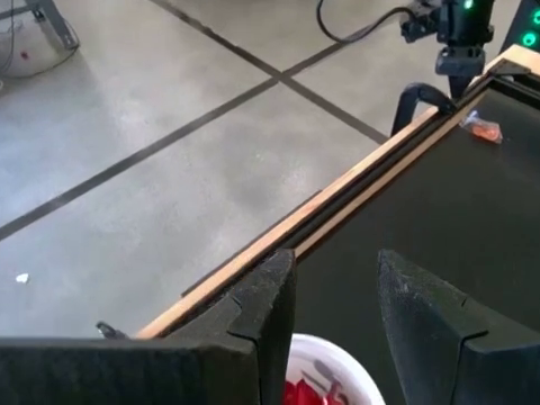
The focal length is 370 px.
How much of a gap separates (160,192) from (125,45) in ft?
4.81

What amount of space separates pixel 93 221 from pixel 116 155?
1.345ft

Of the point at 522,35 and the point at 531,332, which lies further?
the point at 522,35

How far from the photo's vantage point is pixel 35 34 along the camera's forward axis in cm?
276.7

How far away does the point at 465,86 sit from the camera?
48.3cm

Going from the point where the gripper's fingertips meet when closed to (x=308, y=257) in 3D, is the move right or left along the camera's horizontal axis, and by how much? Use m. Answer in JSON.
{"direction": "right", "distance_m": 0.031}

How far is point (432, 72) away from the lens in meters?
2.15

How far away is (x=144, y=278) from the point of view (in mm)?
1469

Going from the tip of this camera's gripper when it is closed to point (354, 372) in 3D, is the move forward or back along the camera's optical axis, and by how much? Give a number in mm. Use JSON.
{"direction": "forward", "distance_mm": 186}

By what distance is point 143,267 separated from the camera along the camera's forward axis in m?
1.50

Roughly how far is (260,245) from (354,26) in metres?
2.54

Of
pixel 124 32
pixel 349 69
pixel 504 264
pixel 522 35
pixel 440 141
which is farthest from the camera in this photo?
pixel 124 32

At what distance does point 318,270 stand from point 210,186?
132.6cm

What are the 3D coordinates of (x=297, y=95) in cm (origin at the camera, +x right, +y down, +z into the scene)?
(16.5, -62.6, 212.1)

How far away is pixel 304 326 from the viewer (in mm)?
423

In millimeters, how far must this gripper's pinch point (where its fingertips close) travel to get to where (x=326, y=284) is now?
358

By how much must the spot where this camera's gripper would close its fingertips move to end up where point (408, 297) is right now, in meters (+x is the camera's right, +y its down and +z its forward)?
(0.009, 0.001, -0.030)

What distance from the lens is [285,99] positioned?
2.11 metres

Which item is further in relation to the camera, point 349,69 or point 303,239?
point 349,69

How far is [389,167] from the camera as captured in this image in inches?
21.90

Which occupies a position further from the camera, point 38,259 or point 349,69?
point 349,69

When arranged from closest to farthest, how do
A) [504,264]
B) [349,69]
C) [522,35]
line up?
[504,264], [522,35], [349,69]

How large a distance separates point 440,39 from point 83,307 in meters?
1.46

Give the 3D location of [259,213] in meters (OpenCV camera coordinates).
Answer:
(-0.042, 0.047, 1.614)

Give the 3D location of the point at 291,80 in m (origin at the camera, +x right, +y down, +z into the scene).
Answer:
(0.138, -0.742, 2.215)

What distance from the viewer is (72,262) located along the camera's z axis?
5.078 feet

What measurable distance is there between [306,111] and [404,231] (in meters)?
1.62
